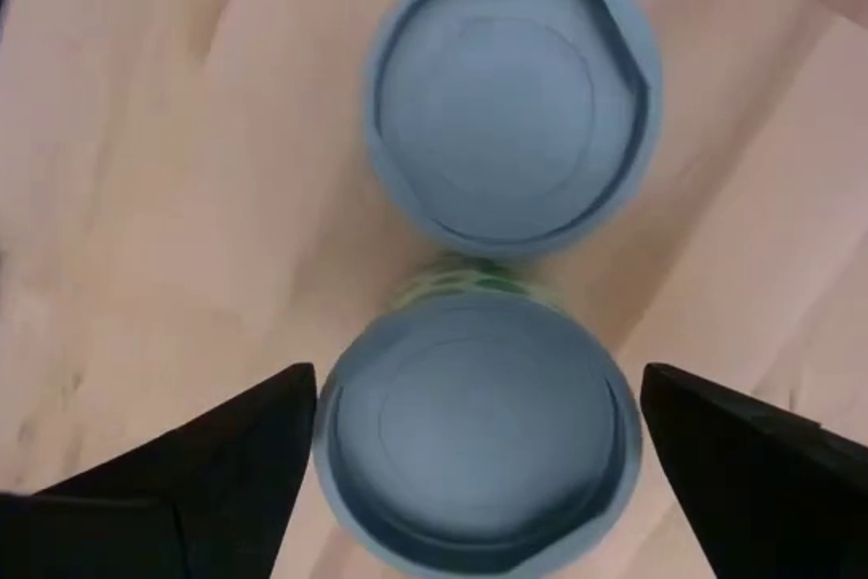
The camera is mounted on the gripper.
In the wrist camera view, aligning the jaws with the grey-topped teal can @ (515, 97) takes a move of 0 inches right and 2 inches up.
The gripper's remaining advance to be level with the grey-topped teal can @ (515, 97) is 1 inch.
